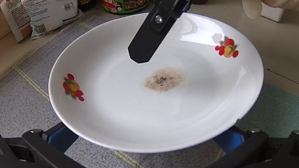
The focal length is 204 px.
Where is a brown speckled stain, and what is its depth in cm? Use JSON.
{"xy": [165, 79], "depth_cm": 17.8}
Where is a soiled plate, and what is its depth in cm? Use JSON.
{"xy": [156, 93], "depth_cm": 16.5}
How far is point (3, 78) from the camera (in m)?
0.268
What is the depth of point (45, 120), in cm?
21.7
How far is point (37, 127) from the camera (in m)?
0.209
